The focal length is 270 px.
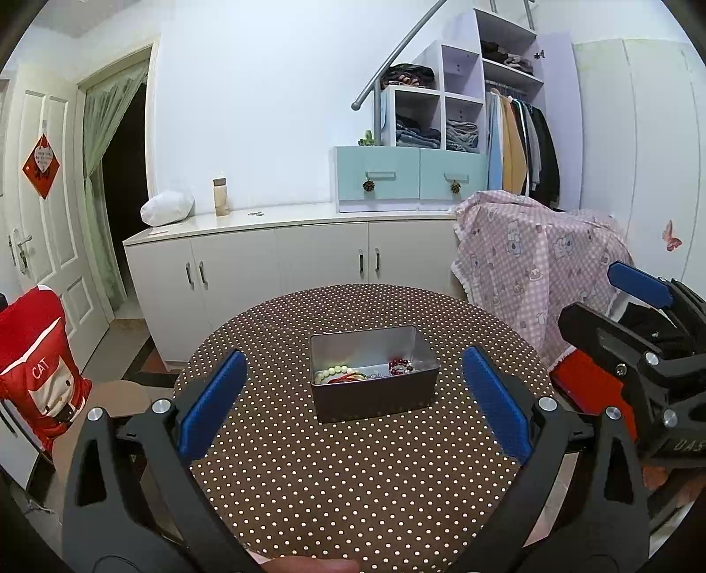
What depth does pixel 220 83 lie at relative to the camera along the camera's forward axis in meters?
1.128

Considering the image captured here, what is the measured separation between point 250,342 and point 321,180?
118.4 centimetres

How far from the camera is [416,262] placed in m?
1.183

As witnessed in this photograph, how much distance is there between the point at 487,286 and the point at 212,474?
1134mm

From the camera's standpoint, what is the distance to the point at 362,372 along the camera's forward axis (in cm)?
36.2

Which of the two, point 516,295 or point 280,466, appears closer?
point 280,466

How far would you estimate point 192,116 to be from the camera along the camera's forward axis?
117.0cm

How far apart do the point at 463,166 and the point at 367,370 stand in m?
1.117

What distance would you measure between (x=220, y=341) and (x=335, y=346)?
0.222 m

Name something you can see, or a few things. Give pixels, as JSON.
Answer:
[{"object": "jewelry tin", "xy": [374, 375]}]

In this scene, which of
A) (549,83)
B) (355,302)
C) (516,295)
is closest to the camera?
(355,302)

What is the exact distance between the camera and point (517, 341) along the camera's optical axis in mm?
397

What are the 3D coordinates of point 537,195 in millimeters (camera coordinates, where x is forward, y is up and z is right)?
(1155, 400, 953)

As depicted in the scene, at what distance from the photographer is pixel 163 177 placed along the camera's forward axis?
4.163 ft

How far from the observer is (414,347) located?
36.3 cm

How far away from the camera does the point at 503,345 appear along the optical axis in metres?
0.394

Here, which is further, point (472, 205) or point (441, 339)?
point (472, 205)

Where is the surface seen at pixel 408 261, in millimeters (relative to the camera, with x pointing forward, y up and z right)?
(1176, 47, 233)
